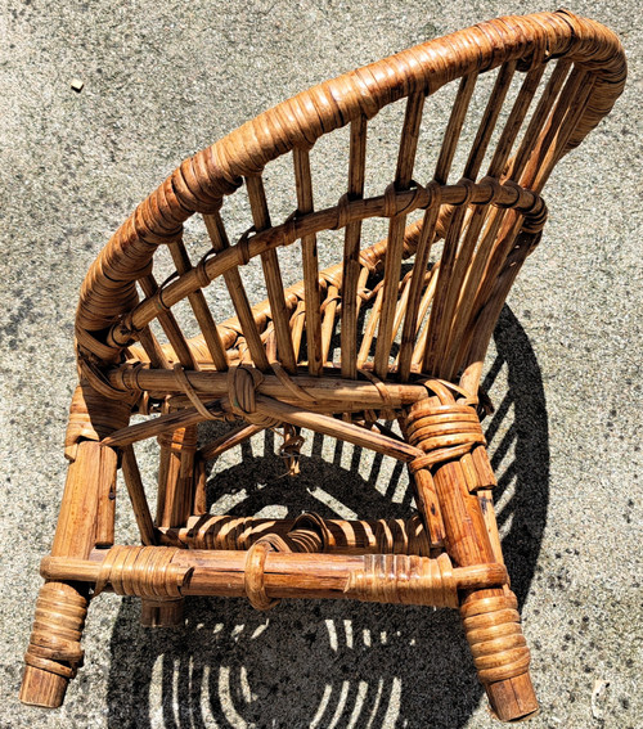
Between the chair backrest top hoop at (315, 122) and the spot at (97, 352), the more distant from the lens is the spot at (97, 352).
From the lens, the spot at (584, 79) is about 51.5 centimeters away.
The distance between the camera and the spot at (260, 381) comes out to 53.0 centimeters.
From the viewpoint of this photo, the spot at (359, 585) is 49.6 centimeters away.
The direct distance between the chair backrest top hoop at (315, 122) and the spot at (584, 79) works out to 16.4 centimeters.
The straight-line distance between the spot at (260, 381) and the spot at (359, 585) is 11.4 centimeters.
